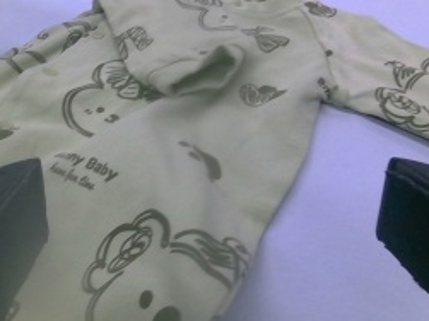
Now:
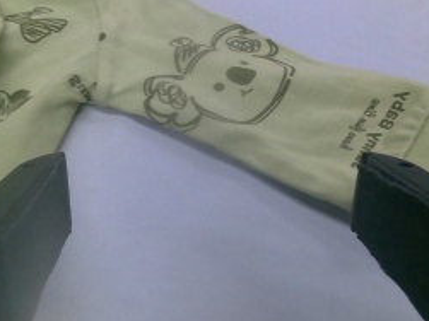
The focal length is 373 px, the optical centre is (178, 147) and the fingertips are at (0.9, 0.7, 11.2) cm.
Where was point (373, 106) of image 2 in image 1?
out of view
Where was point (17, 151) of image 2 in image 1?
[288, 127]
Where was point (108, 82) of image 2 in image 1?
[345, 87]
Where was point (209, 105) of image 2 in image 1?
out of view
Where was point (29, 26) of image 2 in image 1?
[262, 39]
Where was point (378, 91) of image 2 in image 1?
out of view
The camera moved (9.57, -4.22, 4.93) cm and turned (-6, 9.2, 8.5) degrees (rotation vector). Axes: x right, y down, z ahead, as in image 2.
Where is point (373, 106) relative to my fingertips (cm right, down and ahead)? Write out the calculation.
In image 1: out of view, so can't triangulate
Depth ≈ 17.9 cm
Right of the camera = (x − centre x) × depth / focal length = (373 − 178) × 17.9 / 373 = 9.4 cm
Down from the camera = (y − centre y) × depth / focal length = (106 − 147) × 17.9 / 373 = -2.0 cm
Offset = (right, down, depth) − fingertips = (9.4, -2.0, 17.9) − (0.9, 0.7, 11.2) = (8.5, -2.7, 6.7) cm
Between the fingers? no
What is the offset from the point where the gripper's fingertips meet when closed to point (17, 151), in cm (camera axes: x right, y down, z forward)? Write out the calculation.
In image 1: (288, 127)
Lens distortion: small
With the camera's turn undone = (288, 127) rotated by (6, -9.2, -8.5) degrees = (220, 77)
Shift in x = 220 − 17 = 203 px
Pixels from centre = 220 − 178 = 42 px
Depth = (focal length × move right − pixels from centre × move ahead) / shift = (373 × 9.57 − 42 × 4.93) / 203 = (3569.61 − 207.06) / 203 = 3362.55 / 203 = 16.6 cm
Right of the camera = (x − centre x) × depth / focal length = (17 − 178) × 16.6 / 373 = -7.2 cm
Down from the camera = (y − centre y) × depth / focal length = (151 − 147) × 16.6 / 373 = 0.2 cm
Offset = (right, down, depth) − fingertips = (-7.2, 0.2, 16.6) − (0.9, 0.7, 11.2) = (-8.1, -0.5, 5.4) cm
Between the fingers? no
